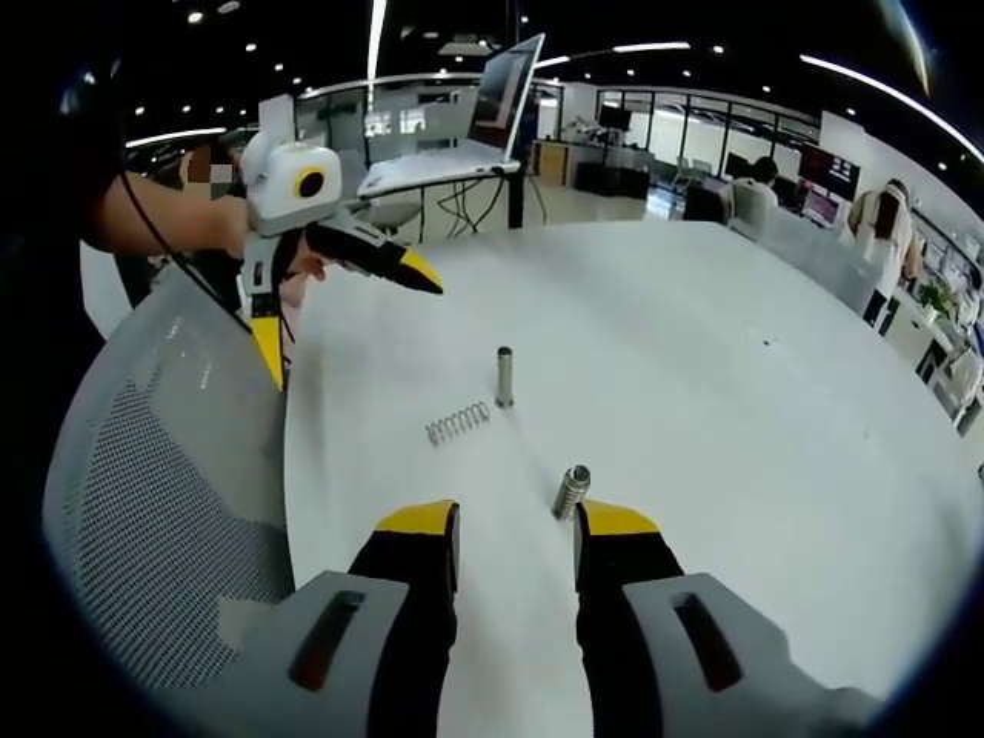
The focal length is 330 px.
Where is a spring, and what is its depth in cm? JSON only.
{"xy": [477, 414], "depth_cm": 27.1}
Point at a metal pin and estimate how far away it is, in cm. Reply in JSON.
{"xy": [503, 391], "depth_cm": 26.9}
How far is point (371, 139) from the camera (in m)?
3.722
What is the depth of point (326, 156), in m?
0.159
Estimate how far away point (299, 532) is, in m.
0.178
